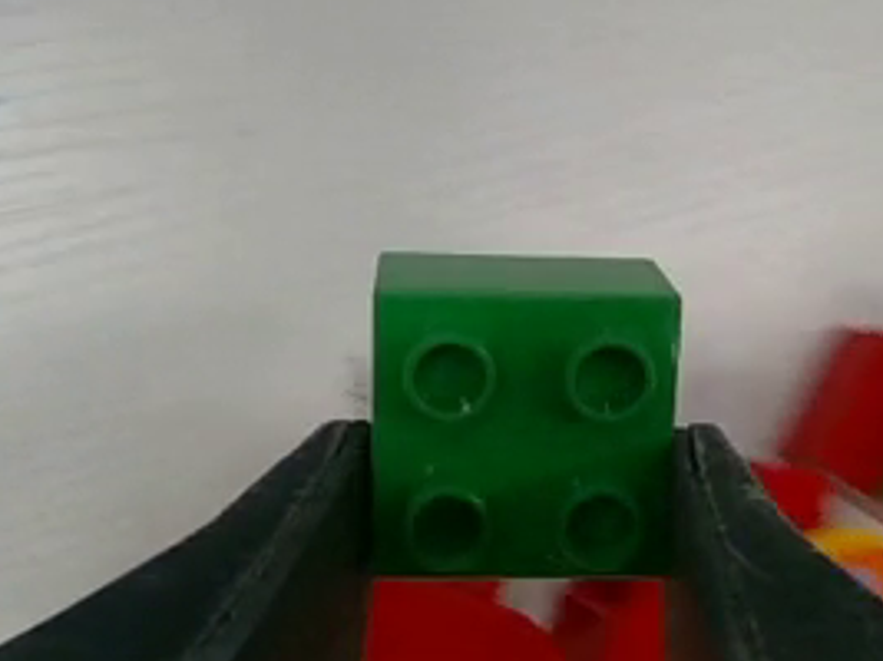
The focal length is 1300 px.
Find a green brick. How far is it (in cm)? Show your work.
Location: (524, 371)
Opposite edges: (527, 259), (527, 573)
Apparent size = 573 − 259 = 314 px
Real size ≈ 3.2 cm
Distance from the camera = focal length × real size / apparent size = 1300 × 3.2 / 314 = 13.2 cm
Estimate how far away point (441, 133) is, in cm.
25.1
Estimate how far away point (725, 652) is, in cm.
8.3
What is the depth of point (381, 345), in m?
0.13
